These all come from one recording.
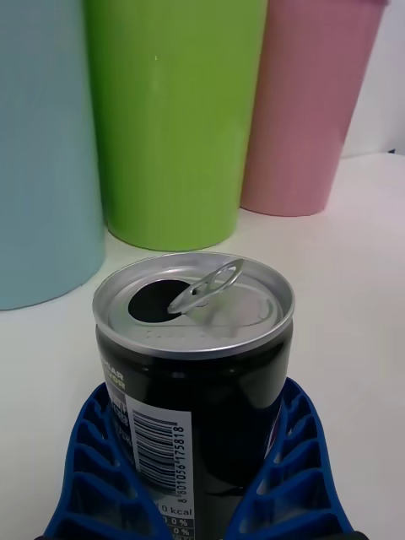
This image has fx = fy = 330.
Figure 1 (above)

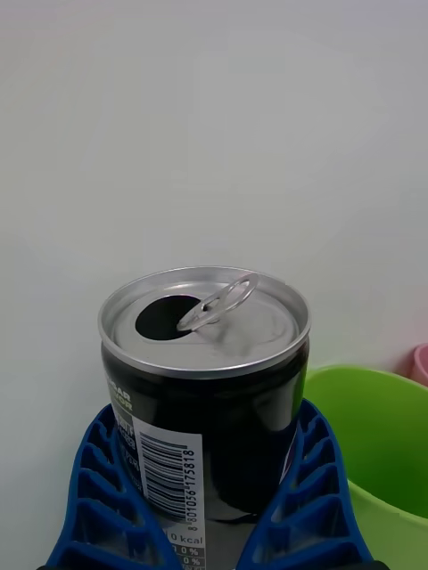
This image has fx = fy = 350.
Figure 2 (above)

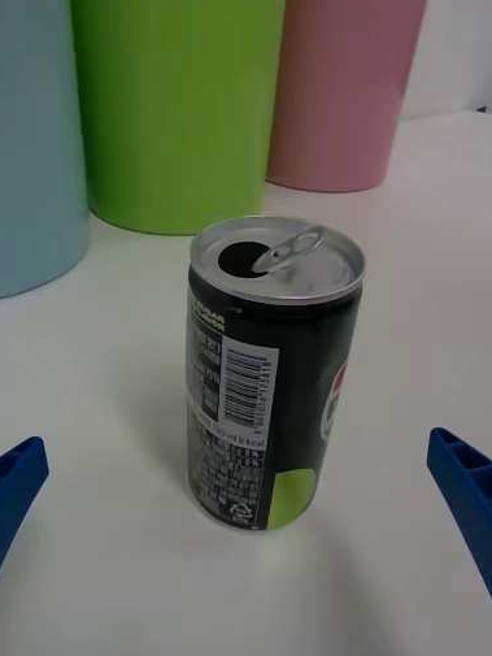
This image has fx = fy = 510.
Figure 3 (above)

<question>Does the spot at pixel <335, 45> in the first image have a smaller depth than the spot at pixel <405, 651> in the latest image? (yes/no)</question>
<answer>No.</answer>
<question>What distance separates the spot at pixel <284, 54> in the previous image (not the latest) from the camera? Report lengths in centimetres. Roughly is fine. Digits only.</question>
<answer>20</answer>
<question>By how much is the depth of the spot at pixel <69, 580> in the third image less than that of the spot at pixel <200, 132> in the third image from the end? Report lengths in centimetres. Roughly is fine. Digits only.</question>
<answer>10</answer>
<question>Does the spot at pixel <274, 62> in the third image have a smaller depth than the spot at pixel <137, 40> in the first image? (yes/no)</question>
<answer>No.</answer>
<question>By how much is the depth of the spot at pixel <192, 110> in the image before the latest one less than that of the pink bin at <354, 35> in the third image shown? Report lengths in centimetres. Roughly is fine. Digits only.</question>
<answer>21</answer>
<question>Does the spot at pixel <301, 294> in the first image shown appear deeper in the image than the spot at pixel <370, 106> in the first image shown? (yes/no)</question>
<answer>No.</answer>
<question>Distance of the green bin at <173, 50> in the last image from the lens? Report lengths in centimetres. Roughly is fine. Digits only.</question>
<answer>31</answer>
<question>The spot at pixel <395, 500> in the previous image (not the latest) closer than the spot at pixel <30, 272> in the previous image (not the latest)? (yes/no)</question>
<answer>No.</answer>
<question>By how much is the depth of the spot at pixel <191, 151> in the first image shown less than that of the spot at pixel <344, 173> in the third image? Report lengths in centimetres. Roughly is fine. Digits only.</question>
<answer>19</answer>
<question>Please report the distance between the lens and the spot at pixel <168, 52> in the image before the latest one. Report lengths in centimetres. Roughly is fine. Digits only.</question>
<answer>18</answer>
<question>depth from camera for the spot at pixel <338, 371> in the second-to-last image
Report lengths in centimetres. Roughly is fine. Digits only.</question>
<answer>34</answer>
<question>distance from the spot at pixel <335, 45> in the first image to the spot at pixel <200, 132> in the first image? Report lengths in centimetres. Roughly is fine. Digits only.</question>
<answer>17</answer>
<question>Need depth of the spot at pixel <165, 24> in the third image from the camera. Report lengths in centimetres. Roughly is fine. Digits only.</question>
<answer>30</answer>
